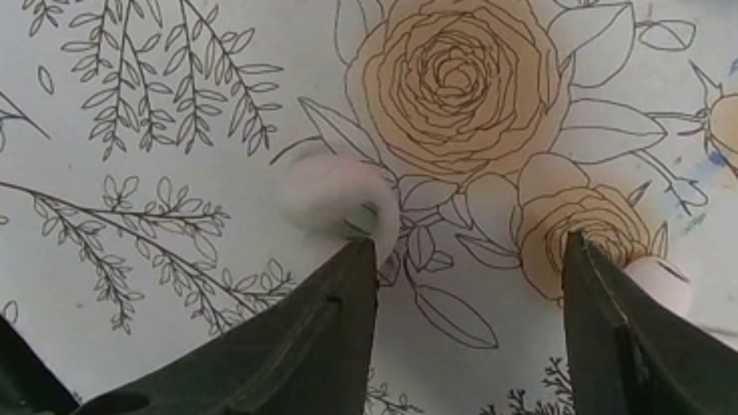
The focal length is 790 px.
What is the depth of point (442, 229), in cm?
15.9
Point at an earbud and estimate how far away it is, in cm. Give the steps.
Position in the image: (329, 193)
Endpoints: (286, 172), (400, 226)
Size in pixels = sqrt((400 - 286)^2 + (226 - 172)^2) = 126 px
Actual size ≈ 2.5 cm
Depth = focal length * actual size / size in pixels = 790 * 2.5 / 126 = 15.7 cm
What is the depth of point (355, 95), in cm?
15.3
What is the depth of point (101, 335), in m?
0.172
